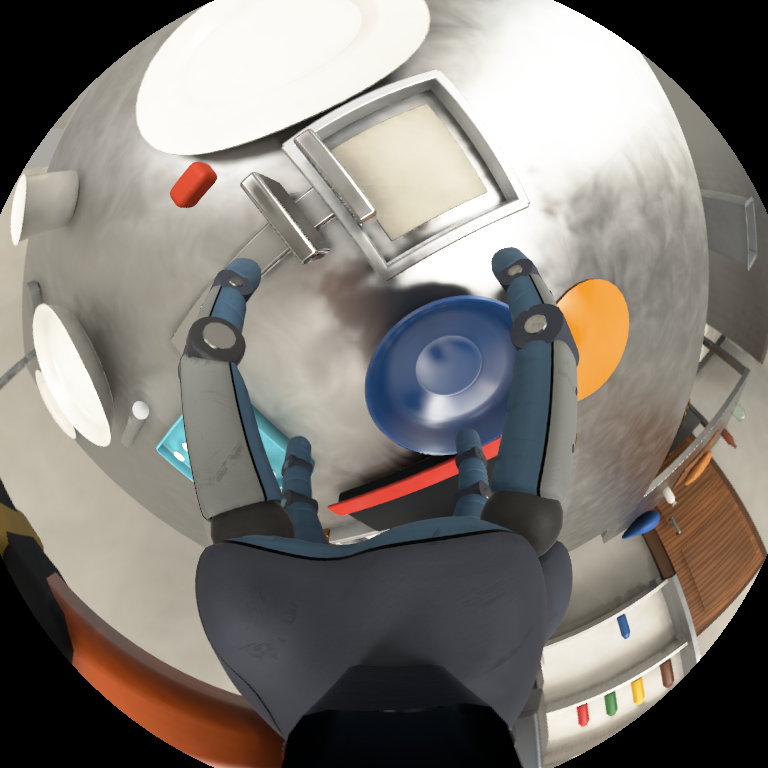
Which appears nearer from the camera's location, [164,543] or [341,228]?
[341,228]

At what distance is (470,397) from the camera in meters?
0.239

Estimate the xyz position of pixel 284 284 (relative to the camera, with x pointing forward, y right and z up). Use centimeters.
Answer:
(18.5, -8.1, 8.1)

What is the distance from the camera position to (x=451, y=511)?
1.073 ft

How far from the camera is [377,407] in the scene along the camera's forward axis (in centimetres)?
20.7

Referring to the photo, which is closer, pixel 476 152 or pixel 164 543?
pixel 476 152

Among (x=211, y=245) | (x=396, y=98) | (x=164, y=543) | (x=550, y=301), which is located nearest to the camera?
(x=550, y=301)

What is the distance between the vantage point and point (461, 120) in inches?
4.21

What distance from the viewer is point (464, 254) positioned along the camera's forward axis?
17.6cm

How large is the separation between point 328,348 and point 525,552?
212 mm

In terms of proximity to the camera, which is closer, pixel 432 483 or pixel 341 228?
pixel 341 228

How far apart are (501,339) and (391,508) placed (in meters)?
0.252

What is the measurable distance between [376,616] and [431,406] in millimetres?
227

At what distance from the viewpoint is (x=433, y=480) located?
0.886ft

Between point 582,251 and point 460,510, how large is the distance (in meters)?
0.249

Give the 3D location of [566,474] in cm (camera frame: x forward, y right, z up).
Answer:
(4.1, 3.8, -1.9)

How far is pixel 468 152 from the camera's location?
0.421ft

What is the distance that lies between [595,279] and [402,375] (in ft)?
0.733

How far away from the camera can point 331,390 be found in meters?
0.243

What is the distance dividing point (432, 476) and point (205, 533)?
0.666 m

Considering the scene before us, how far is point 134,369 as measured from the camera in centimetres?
21.7

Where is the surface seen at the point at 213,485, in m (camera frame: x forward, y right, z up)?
(0.039, -0.033, -0.020)

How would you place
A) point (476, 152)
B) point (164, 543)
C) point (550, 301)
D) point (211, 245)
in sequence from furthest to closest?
point (164, 543), point (211, 245), point (476, 152), point (550, 301)
